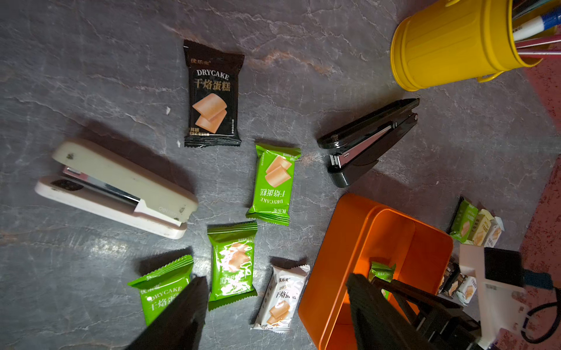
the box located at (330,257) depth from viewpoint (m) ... 0.250
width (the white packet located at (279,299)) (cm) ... 4.5
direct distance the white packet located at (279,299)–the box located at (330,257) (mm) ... 80
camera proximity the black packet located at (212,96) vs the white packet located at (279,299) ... black packet
